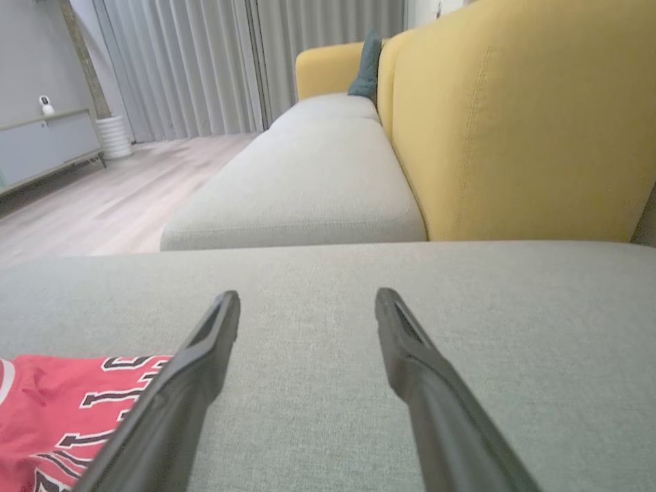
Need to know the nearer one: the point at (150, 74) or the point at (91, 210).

the point at (91, 210)

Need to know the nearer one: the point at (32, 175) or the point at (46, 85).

the point at (32, 175)

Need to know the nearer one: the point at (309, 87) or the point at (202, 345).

the point at (202, 345)

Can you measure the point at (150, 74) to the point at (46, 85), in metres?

1.10 metres

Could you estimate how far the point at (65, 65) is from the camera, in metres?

2.91 metres

